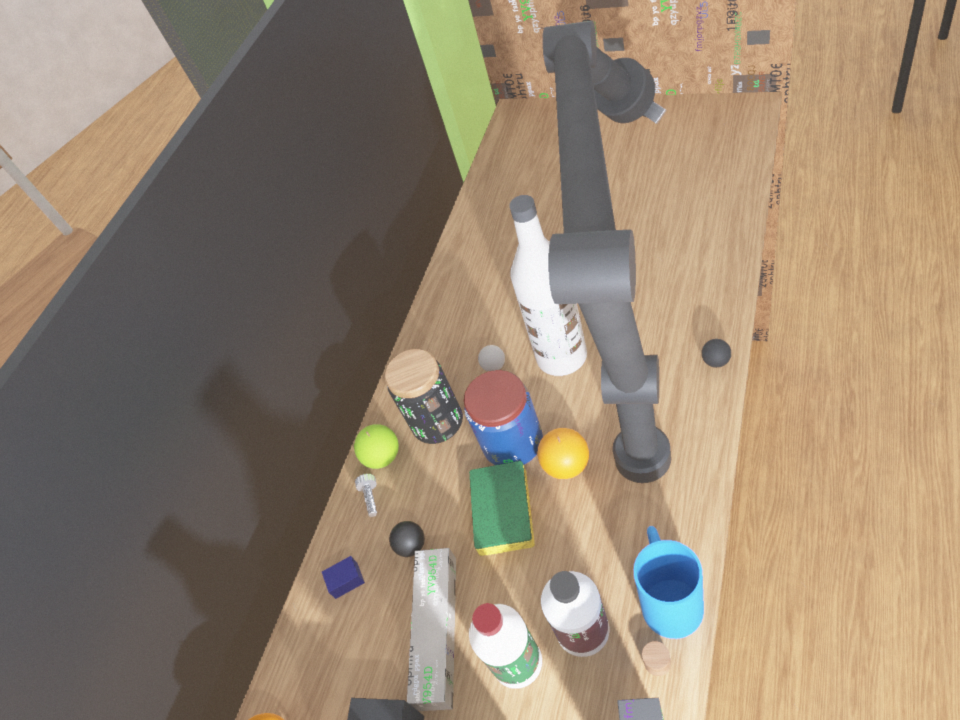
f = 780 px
- Measure the straight-line distance from the spot at pixel <456, 425> to the bottle at <535, 301>. Use inches.
= 8.7
- How long would a straight line from the jar at <423, 396> to the ball at <491, 358> be? Use inches.
= 6.1
- the depth at the ball at <491, 358>? Use inches.
= 44.7
- How far into the scene is the jar at <423, 396>, counting from the camera? Use inches.
= 40.2
- Camera-to-spot at pixel <456, 425> range? Use inches.
= 43.4
- The sponge at <501, 508> and the spot at pixel <425, 360>: distance? Use inches.
= 8.5
